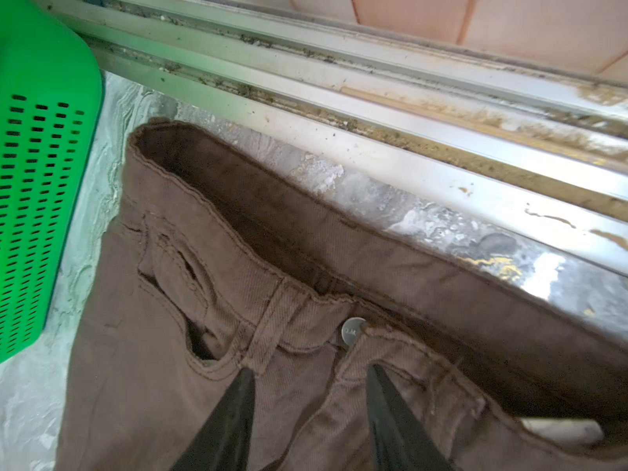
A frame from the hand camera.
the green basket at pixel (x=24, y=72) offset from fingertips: left 0.166 metres, then up 0.096 metres, then forward 0.119 metres
